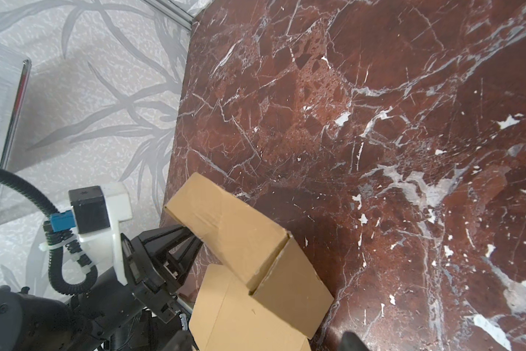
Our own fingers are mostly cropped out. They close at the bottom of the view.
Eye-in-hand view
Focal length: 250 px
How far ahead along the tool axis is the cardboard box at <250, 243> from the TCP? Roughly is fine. 11 centimetres
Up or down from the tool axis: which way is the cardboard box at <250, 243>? down
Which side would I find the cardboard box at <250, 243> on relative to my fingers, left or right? left
